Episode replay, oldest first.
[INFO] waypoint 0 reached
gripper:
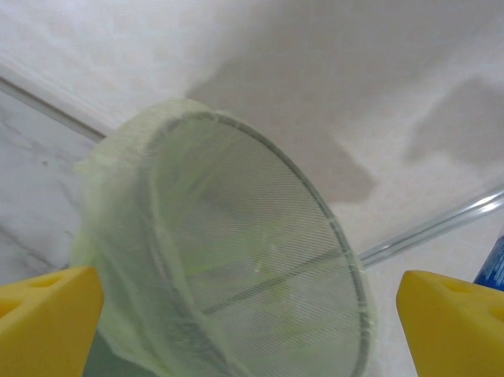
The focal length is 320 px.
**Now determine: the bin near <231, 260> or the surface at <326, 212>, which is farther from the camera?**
The bin near <231, 260>.

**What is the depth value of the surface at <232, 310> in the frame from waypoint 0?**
17.4 in.

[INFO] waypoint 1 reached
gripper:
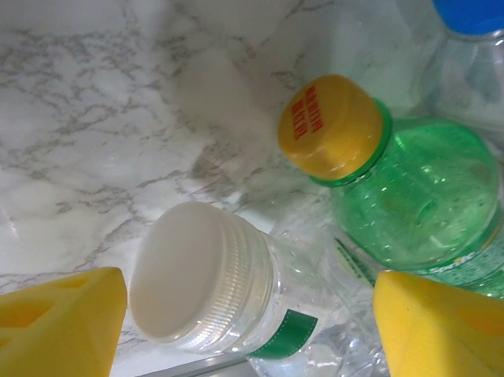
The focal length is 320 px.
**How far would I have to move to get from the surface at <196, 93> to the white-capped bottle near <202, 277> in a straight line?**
2.1 in.

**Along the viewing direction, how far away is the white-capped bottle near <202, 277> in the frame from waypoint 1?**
3.4 in.

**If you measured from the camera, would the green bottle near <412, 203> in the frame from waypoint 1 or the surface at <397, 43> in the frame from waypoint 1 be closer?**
The green bottle near <412, 203> in the frame from waypoint 1.

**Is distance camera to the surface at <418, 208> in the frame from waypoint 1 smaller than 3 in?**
Nope.

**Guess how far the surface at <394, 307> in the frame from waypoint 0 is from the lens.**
32.8 in.

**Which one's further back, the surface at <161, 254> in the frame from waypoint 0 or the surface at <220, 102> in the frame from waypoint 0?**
The surface at <220, 102> in the frame from waypoint 0.

